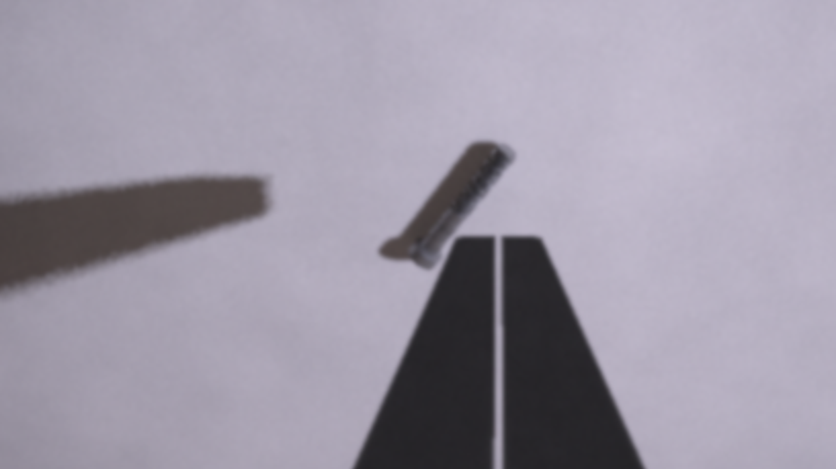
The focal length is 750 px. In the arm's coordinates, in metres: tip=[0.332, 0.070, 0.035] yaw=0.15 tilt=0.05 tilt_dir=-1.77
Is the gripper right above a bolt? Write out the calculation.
Bolt: pixel (462, 207)
Going straight down, the gripper lands at: (501, 135)
Gap right in the image ≈ -0.007 m
Gap up in the image ≈ -0.013 m
Image right, in the arm's axes = (cos(yaw), sin(yaw)) = (cos(0.15), sin(0.15)) = (0.989, 0.149)
Image up, in the arm's axes = (-sin(yaw), cos(yaw)) = (-0.149, 0.989)
Move = gap right · image right + gap up · image up = -0.007 · (0.989, 0.149) + (-0.013) · (-0.149, 0.989) = (-0.005, -0.014) m
New position = tip + move = (0.332, 0.070) + (-0.005, -0.014) = (0.327, 0.056) m
Distance to move = √((-0.005)² + (-0.014)²) = 0.015 m
Lined up (within 0.02 m)? 0.015 < 0.02, so yes
